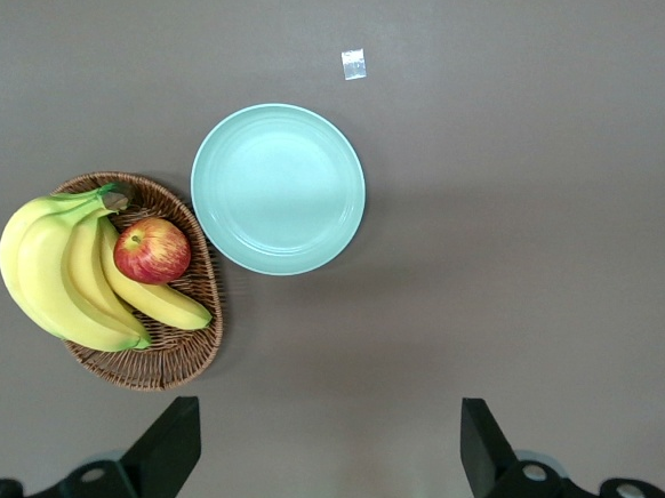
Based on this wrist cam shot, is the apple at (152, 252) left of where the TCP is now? Yep.
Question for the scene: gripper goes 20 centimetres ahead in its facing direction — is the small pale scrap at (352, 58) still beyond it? Yep.
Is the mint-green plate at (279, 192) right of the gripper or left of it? Left.
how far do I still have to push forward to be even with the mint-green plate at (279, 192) 36.9 centimetres.
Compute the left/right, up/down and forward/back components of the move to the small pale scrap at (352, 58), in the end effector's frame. 0.1 centimetres right, 23.4 centimetres up, 34.6 centimetres forward.
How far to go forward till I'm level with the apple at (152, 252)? 31.7 centimetres.
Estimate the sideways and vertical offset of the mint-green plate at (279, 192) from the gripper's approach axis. 8.6 centimetres left, 8.7 centimetres up.
